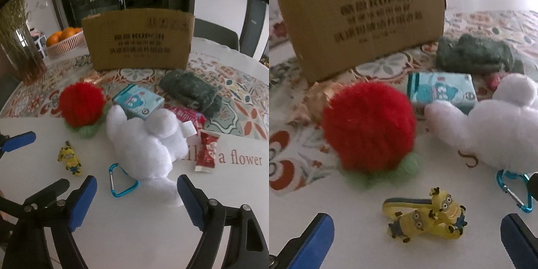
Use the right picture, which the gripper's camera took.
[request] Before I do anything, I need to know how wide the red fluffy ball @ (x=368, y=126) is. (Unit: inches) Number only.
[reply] 2.7
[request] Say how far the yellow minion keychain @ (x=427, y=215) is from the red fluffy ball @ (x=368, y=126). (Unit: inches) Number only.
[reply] 2.7
